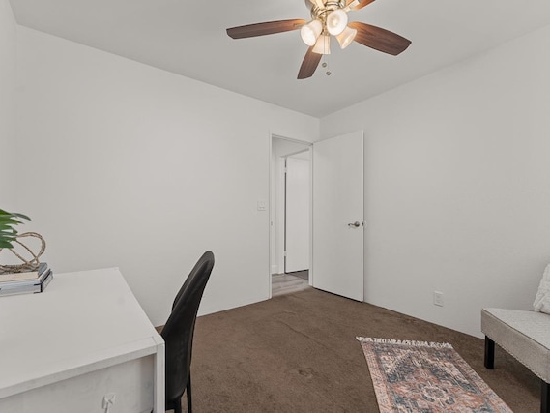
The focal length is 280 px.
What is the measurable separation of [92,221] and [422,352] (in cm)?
282

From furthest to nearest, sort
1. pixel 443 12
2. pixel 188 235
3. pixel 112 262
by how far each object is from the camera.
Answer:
pixel 188 235
pixel 112 262
pixel 443 12

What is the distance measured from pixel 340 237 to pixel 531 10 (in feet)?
8.33

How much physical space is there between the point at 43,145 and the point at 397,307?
140 inches

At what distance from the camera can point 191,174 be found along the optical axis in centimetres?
284

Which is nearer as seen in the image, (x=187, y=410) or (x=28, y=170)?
(x=187, y=410)

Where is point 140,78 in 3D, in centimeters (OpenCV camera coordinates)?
(-123, -117, 254)

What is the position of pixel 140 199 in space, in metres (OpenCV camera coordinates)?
(-1.23, -0.06, 2.53)

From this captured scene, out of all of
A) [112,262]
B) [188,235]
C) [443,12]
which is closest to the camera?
[443,12]

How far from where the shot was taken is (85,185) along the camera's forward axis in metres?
2.27

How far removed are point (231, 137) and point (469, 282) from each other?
272 centimetres

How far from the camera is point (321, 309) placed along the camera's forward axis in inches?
121

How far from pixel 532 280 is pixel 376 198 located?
150 centimetres

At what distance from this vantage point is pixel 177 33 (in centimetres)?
211

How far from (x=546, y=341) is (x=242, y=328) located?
6.90ft

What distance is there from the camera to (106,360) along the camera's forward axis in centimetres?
68

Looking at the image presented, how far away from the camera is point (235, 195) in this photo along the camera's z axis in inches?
124

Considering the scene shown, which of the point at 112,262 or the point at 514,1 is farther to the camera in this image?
the point at 112,262

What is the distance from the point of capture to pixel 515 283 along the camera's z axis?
2198 mm

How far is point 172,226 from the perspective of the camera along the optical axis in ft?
8.89

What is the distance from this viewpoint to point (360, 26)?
5.31 feet

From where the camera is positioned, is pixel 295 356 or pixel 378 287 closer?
pixel 295 356

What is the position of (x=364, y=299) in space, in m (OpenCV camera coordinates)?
(1.07, 1.10, 3.31)
